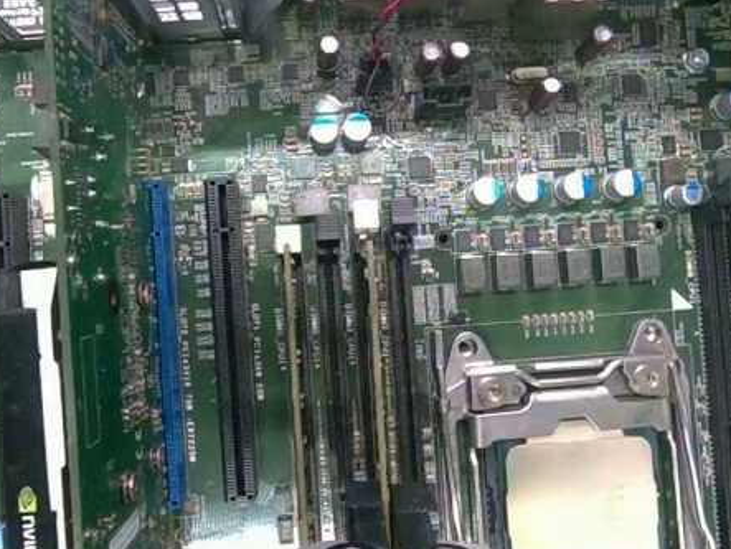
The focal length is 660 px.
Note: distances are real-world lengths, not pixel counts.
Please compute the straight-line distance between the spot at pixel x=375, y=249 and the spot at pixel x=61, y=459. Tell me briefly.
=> Approximately 98 mm.
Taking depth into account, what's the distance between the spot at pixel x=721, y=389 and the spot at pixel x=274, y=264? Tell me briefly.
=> Approximately 136 mm.
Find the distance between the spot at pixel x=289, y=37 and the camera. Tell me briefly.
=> 191 mm from the camera.
